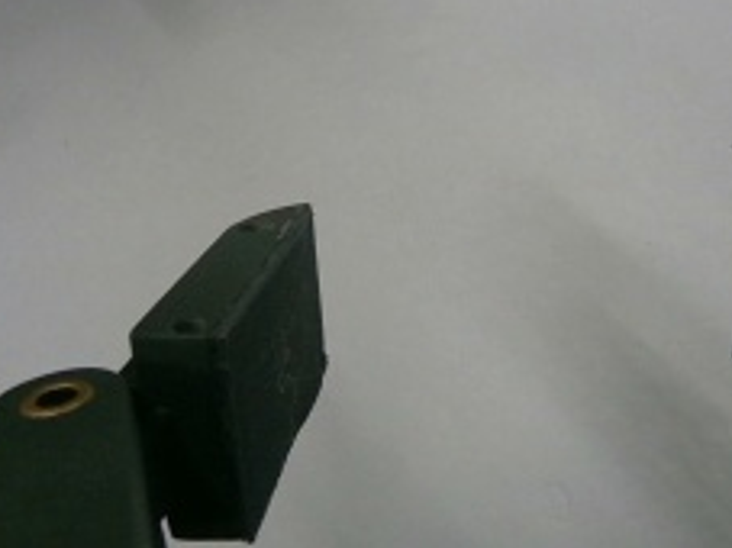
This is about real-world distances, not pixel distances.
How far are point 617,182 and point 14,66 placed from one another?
237 mm

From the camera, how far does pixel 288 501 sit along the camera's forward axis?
16.4 cm

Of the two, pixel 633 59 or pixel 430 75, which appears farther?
pixel 430 75

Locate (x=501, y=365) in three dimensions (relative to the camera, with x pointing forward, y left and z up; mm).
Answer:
(155, -31, -21)

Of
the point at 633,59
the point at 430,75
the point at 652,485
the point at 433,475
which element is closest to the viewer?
the point at 652,485

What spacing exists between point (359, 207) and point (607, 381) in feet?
0.269

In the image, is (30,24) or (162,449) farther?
(30,24)

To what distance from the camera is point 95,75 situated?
26.6cm

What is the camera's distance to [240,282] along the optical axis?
0.270 feet

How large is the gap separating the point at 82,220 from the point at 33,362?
46 millimetres

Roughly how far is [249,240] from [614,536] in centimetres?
9.1

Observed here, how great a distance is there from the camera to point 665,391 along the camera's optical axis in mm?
137

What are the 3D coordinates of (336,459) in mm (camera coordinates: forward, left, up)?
(163, 6, -42)

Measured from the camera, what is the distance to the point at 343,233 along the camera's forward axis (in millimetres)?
190

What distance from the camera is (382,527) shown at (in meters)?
0.151

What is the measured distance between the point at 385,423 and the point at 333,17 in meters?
0.135

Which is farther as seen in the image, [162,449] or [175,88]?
[175,88]

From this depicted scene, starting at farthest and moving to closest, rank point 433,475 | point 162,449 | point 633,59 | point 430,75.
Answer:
point 430,75 > point 633,59 > point 433,475 > point 162,449

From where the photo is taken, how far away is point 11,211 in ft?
0.824

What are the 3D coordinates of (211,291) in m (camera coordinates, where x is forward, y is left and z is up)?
(0.081, 0.016, -0.002)

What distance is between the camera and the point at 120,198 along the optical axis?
0.762 ft

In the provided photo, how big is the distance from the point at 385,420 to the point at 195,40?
158 mm

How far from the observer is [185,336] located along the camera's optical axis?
2.81 inches
